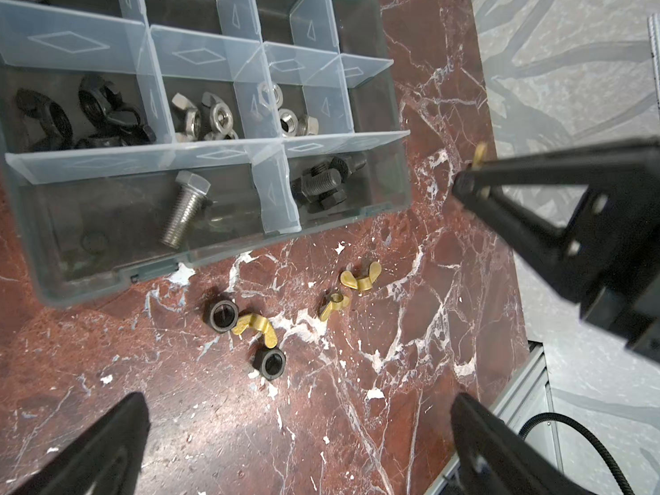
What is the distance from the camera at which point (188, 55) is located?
190mm

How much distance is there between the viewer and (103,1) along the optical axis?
0.185 meters

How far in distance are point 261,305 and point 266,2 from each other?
249 mm

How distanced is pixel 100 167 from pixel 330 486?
12.72 inches

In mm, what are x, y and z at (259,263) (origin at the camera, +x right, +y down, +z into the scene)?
(-62, 13, 257)

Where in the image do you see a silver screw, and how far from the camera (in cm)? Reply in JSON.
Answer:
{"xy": [184, 214], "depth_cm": 20.1}

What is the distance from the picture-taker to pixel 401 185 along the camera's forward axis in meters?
0.316

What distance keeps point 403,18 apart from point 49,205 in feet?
1.446

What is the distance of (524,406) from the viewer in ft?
1.917

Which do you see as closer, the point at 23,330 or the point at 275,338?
the point at 23,330

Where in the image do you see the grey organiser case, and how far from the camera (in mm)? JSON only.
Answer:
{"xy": [86, 275], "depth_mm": 176}

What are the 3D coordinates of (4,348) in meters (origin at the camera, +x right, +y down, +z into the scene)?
(-0.184, 0.053, 0.153)

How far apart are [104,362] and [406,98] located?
1.357 ft

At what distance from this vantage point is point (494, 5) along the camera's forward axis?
0.552m

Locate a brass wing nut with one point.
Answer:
[479,152]

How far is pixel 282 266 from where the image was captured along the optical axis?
272mm

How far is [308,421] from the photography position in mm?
284

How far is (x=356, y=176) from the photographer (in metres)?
0.332

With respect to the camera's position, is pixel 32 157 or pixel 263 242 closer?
pixel 32 157

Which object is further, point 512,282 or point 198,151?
point 512,282
